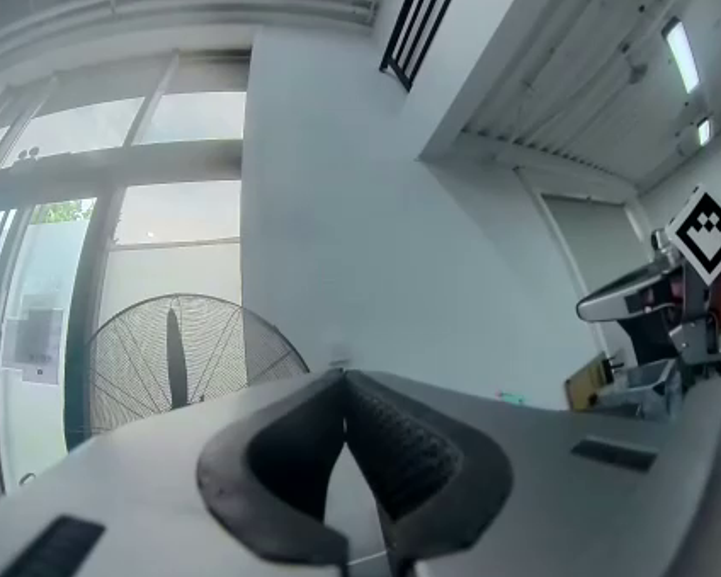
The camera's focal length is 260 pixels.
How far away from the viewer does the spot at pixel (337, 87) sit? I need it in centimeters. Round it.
174 cm
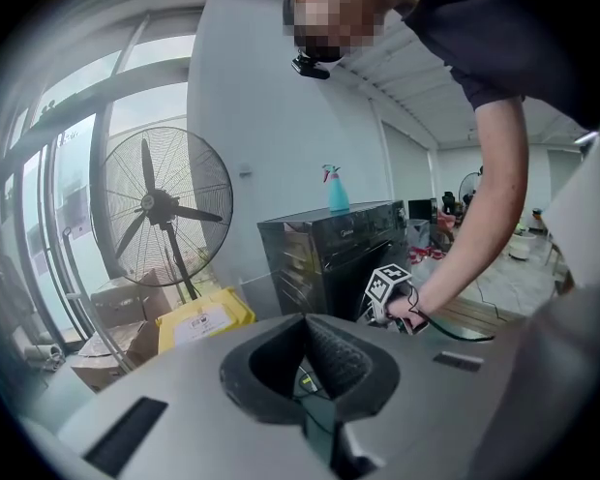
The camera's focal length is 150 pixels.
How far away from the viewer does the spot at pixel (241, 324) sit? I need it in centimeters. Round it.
45 cm
